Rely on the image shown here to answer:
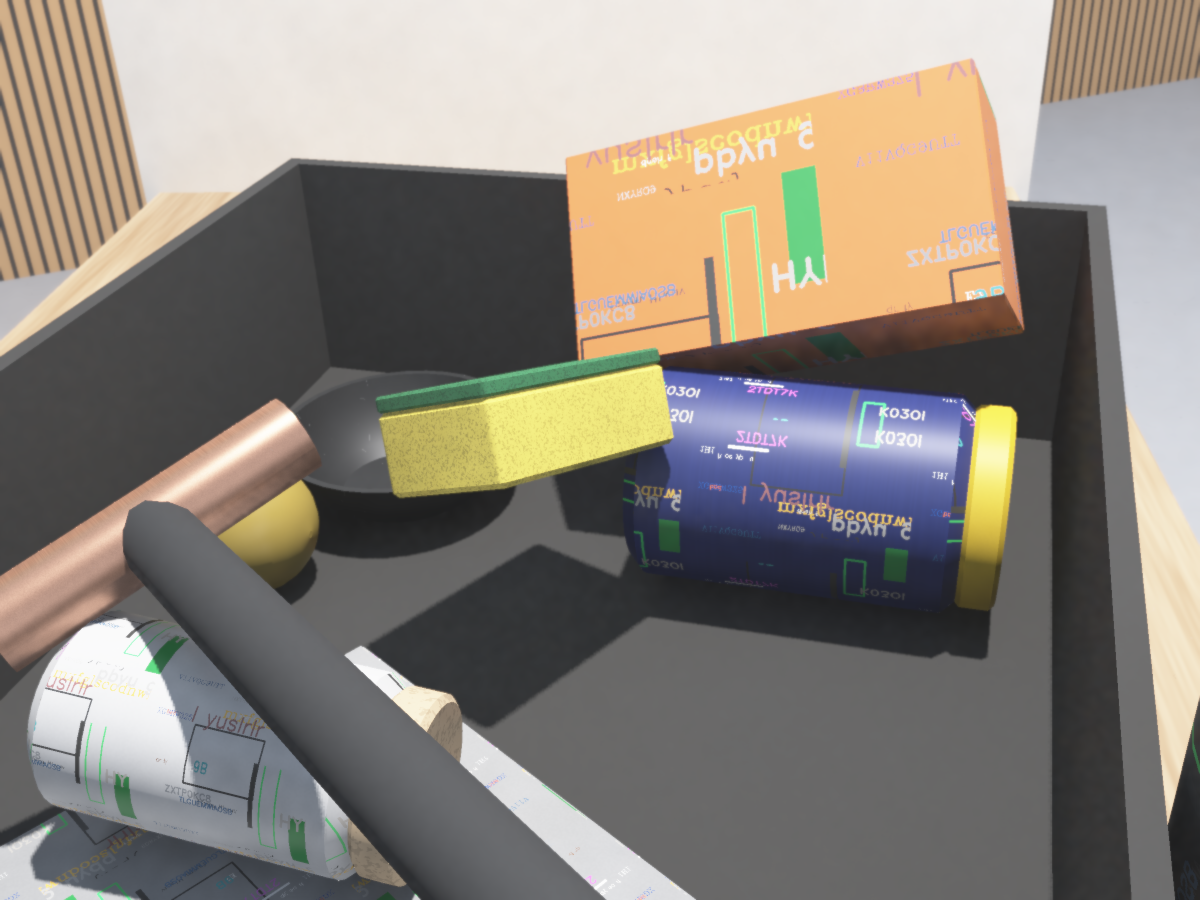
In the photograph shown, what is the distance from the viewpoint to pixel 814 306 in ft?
1.680

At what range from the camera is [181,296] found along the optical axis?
596 mm

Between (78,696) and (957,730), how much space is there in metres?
0.294

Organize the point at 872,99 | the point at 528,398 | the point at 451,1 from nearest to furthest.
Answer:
the point at 528,398, the point at 872,99, the point at 451,1

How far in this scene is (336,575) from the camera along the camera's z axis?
572 millimetres

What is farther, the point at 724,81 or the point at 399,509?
the point at 724,81

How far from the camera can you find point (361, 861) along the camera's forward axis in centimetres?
37.5

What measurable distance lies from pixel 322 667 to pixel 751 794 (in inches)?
7.59

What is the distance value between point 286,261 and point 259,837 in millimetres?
374

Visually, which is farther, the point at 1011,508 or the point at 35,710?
the point at 1011,508

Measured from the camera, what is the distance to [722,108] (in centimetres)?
94.7

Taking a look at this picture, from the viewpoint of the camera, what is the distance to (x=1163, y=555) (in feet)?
1.859

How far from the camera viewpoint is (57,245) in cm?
256.1

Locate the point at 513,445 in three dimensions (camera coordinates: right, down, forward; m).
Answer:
(-0.028, -0.001, 0.439)

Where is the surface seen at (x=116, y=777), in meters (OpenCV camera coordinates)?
(-0.139, 0.094, 0.383)

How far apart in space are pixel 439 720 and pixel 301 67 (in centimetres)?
69.1

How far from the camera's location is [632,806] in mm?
450
